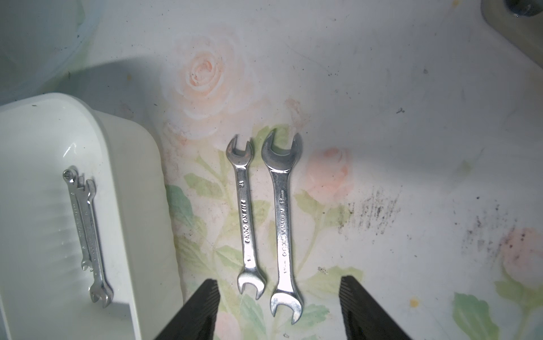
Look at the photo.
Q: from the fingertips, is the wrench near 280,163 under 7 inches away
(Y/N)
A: Y.
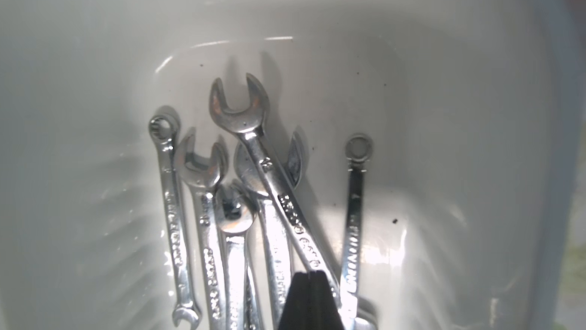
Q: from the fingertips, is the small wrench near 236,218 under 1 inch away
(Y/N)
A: N.
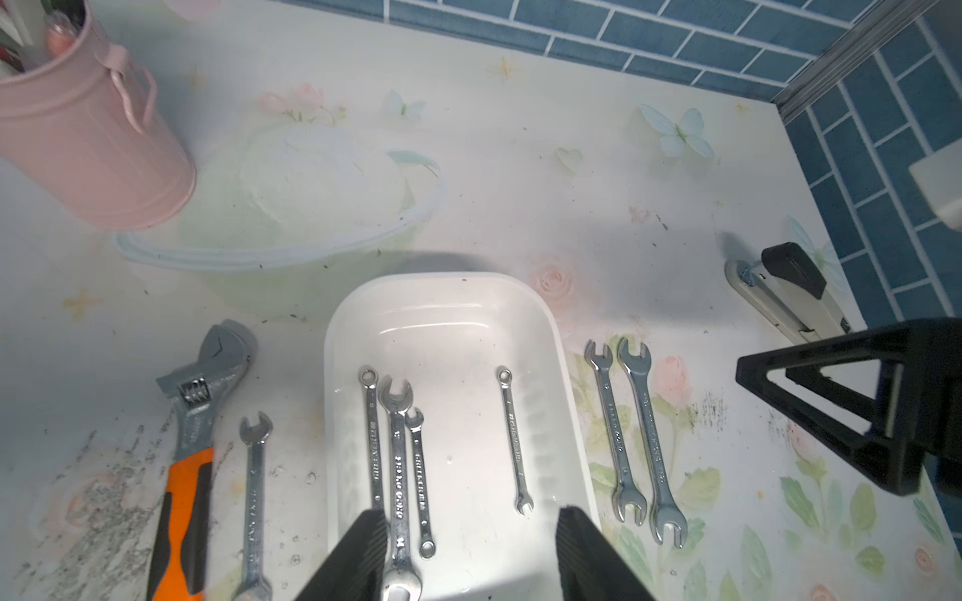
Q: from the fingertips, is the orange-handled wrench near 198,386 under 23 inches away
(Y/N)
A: Y.
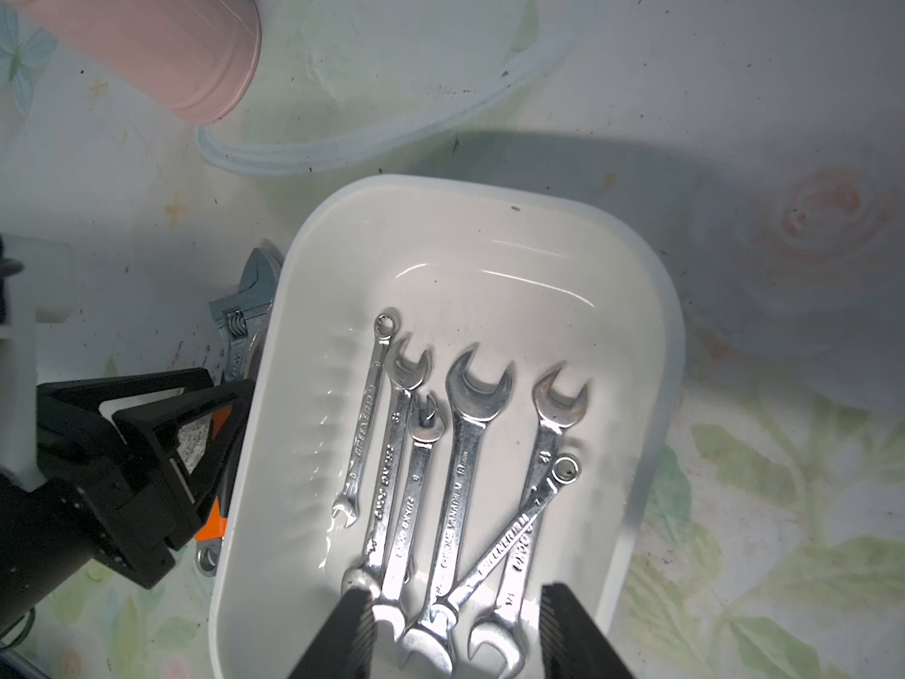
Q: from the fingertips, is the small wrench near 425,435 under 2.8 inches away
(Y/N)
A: N.
